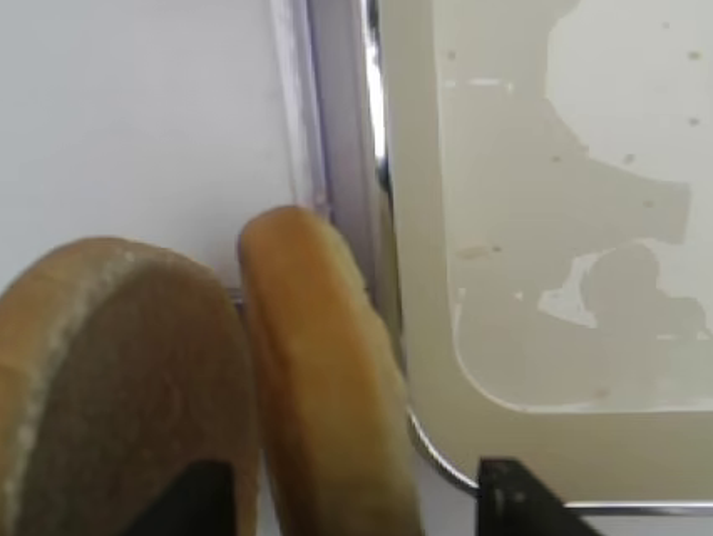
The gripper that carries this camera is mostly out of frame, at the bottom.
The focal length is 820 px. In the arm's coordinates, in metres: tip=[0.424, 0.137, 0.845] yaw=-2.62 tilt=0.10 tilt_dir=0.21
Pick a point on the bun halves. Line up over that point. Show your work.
Bun halves: at (332, 469)
Where the gripper would land: (357, 518)
Offset right in the picture ≈ -0.003 m
Offset up in the picture ≈ 0.013 m
Picture right, in the arm's axes = (cos(yaw), sin(yaw)) = (cos(-2.62), sin(-2.62)) = (-0.867, -0.498)
Picture up, in the arm's axes = (-sin(yaw), cos(yaw)) = (0.498, -0.867)
Move = offset right × picture right + offset up × picture up = -0.003 × (-0.867, -0.498) + 0.013 × (0.498, -0.867) = (0.009, -0.010) m
Goal = tip + move = (0.424, 0.137) + (0.009, -0.010) = (0.433, 0.127) m
Length of the move = √(0.009² + (-0.010)²) = 0.013 m
Lined up before moving (within 0.02 m)? 0.013 < 0.02, so yes
